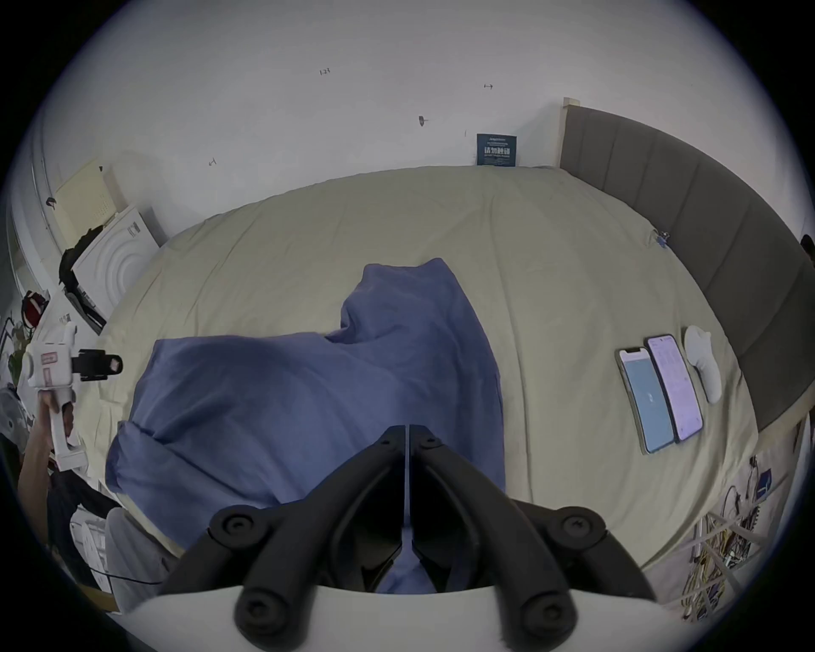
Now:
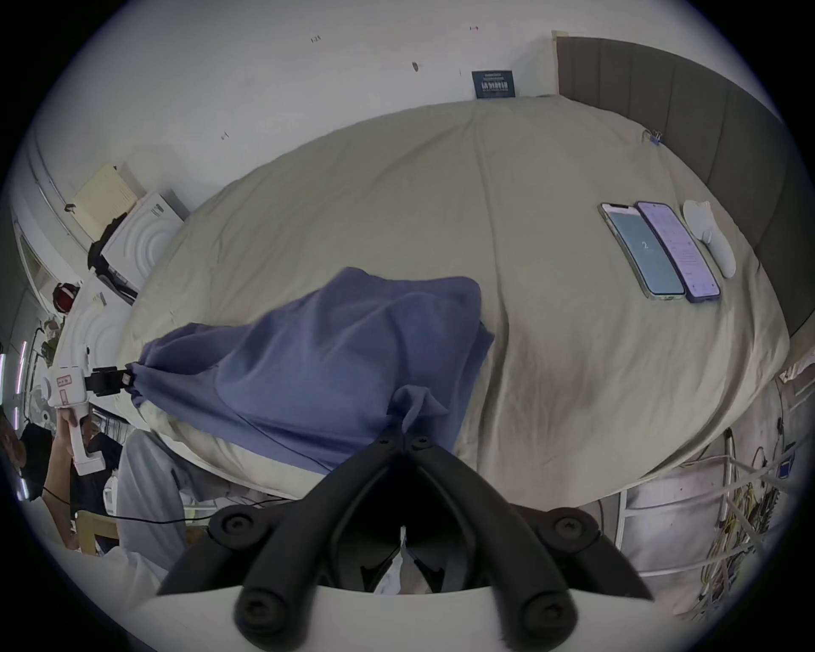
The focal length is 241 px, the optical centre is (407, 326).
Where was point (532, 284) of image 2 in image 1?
[556, 463]
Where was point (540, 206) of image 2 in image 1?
[566, 360]
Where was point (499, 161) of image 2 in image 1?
[524, 284]
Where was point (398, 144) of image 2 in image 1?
[408, 231]
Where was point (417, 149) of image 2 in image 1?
[431, 245]
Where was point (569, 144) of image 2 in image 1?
[587, 254]
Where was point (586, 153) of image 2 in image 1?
[604, 268]
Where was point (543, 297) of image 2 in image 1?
[563, 475]
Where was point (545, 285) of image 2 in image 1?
[566, 462]
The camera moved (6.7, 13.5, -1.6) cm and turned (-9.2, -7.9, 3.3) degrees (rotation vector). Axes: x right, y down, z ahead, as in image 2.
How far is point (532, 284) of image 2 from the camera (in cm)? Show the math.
In image 1: (556, 463)
Lens distortion: too large to triangulate
Depth ≈ 19.7 cm
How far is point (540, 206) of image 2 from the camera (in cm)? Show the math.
In image 1: (566, 360)
Lens distortion: too large to triangulate
Depth ≈ 24.0 cm
